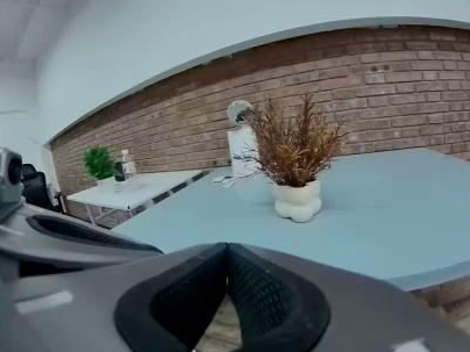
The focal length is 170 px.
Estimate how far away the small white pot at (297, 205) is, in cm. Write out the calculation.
Real span: about 9.6 cm
Edges: (274, 204), (320, 200)
Span in pixels = sqrt((320 - 274)^2 + (204 - 200)^2) = 46 px
Depth = focal length * real span / span in pixels = 170 * 9.6 / 46 = 35.5 cm
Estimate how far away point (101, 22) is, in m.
1.10
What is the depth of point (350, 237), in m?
0.25
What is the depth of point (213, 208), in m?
0.49
